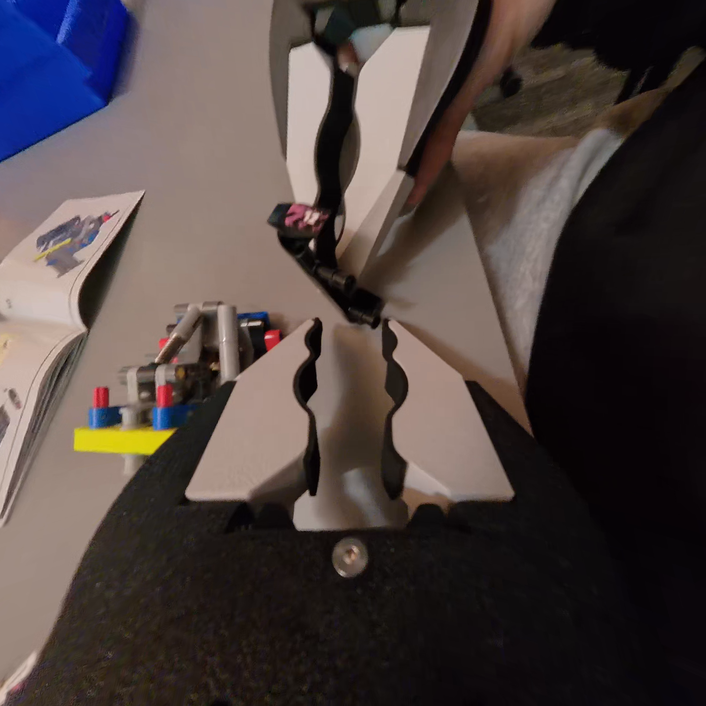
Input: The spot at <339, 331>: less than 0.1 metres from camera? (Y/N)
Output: N
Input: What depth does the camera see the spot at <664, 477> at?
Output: 0.101 metres from the camera.
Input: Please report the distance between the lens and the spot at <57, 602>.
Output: Around 0.167 metres.
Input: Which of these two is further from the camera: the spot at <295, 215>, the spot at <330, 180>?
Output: The spot at <330, 180>, by depth.
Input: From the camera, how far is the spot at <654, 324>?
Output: It's about 0.109 metres away.
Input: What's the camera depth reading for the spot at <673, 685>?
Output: Depth: 0.098 metres.
